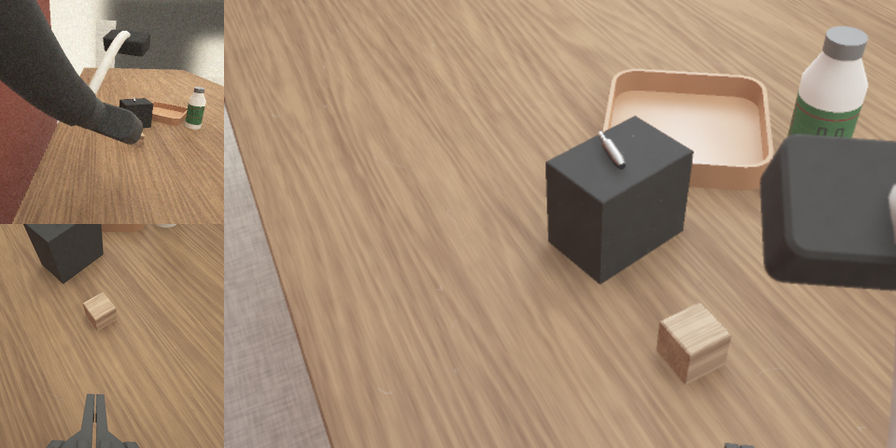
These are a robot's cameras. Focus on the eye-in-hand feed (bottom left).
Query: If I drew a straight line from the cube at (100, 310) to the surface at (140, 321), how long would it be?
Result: about 6.4 cm
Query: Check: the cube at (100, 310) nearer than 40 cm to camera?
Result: yes
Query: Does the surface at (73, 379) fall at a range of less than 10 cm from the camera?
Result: no
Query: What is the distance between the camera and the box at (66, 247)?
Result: about 26.1 cm
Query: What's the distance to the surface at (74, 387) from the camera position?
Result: about 24.1 cm
